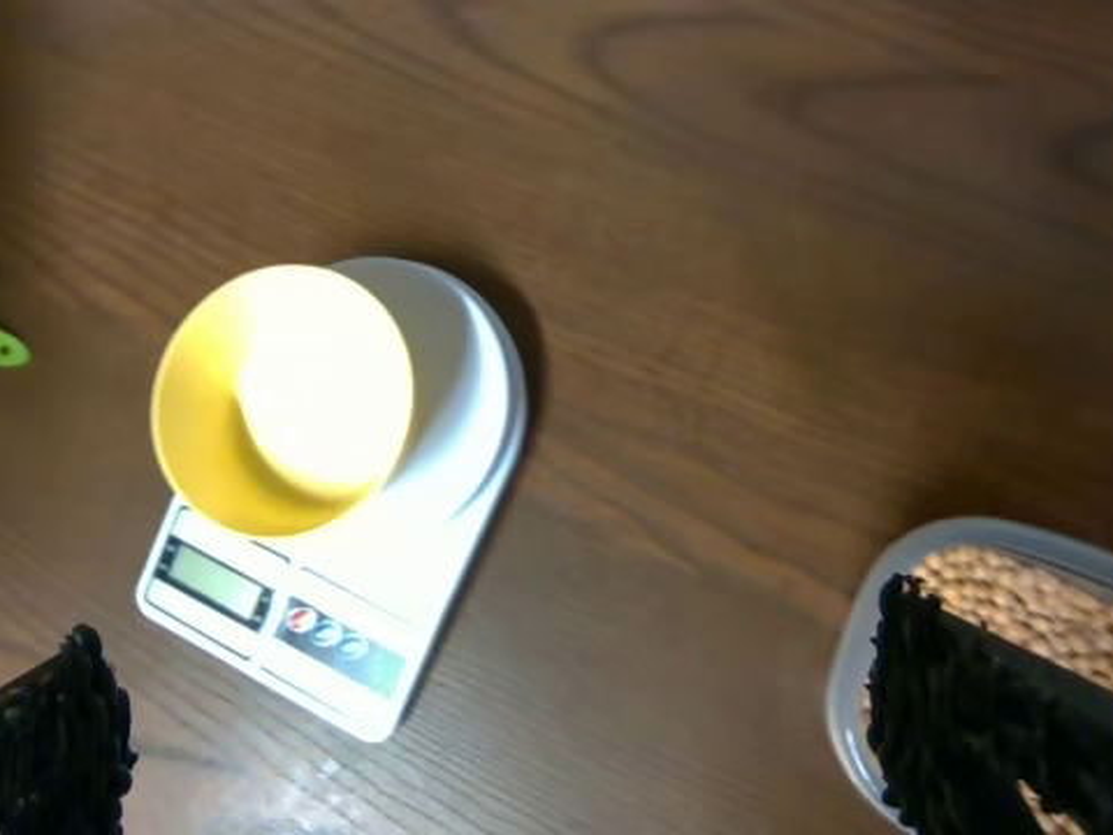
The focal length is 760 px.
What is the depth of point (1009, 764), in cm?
6.5
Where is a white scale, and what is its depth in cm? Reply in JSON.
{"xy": [318, 606], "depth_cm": 36.5}
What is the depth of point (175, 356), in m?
0.34
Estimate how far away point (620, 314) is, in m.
0.38
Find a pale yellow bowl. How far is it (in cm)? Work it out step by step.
Location: (281, 397)
Endpoints: (281, 267), (281, 534)
Apparent span = 534 − 267 = 267 px
Physical span ≈ 11.7 cm
Distance = focal length × physical span ÷ apparent span = 760 × 11.7 ÷ 267 = 33.3 cm
